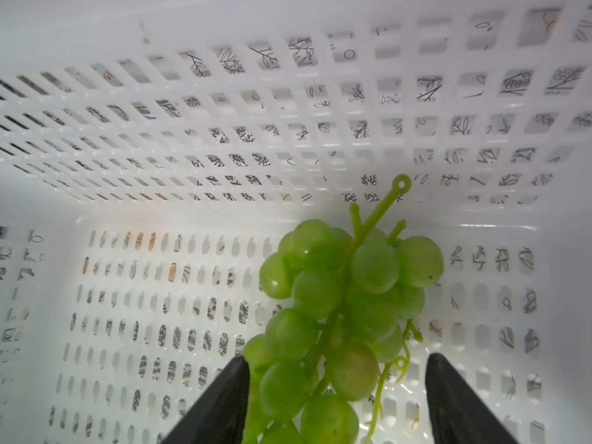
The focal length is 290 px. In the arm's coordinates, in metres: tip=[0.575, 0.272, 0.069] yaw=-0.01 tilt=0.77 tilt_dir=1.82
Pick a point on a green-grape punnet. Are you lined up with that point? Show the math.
Green-grape punnet: at (357, 278)
Going straight down, the gripper lands at: (339, 367)
Offset right in the picture ~ 0.008 m
Offset up in the picture ~ 0.028 m
Picture right, in the arm's axes = (cos(yaw), sin(yaw)) = (cos(-0.01), sin(-0.01)) = (1.000, -0.010)
Picture up, in the arm's axes = (-sin(yaw), cos(yaw)) = (0.010, 1.000)
Move = offset right * picture right + offset up * picture up = 0.008 * (1.000, -0.010) + 0.028 * (0.010, 1.000) = (0.008, 0.028) m
Goal = tip + move = (0.575, 0.272) + (0.008, 0.028) = (0.583, 0.300) m
Length of the move = sqrt(0.008**2 + 0.028**2) = 0.029 m
Lined up (within 0.02 m)? 0.029 >= 0.02, so no
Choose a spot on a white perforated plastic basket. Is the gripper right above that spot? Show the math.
White perforated plastic basket: at (168, 105)
Going straight down, the gripper lands at: (339, 367)
Offset right in the picture ~ -0.051 m
Offset up in the picture ~ 0.080 m
Picture right, in the arm's axes = (cos(yaw), sin(yaw)) = (cos(-0.01), sin(-0.01)) = (1.000, -0.010)
Picture up, in the arm's axes = (-sin(yaw), cos(yaw)) = (0.010, 1.000)
Move = offset right * picture right + offset up * picture up = -0.051 * (1.000, -0.010) + 0.080 * (0.010, 1.000) = (-0.050, 0.081) m
Goal = tip + move = (0.575, 0.272) + (-0.050, 0.081) = (0.525, 0.353) m
Length of the move = sqrt((-0.050)**2 + 0.081**2) = 0.095 m
Lined up (within 0.02 m)? 0.095 >= 0.02, so no
